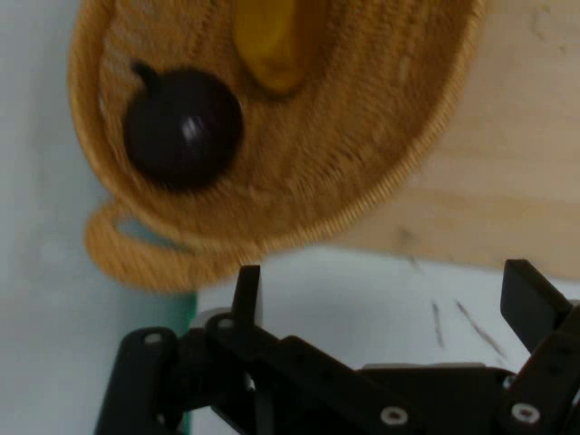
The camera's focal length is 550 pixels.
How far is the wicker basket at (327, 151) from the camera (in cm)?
35.7
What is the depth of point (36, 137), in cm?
46.2
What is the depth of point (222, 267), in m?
0.339
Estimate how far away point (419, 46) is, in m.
0.368
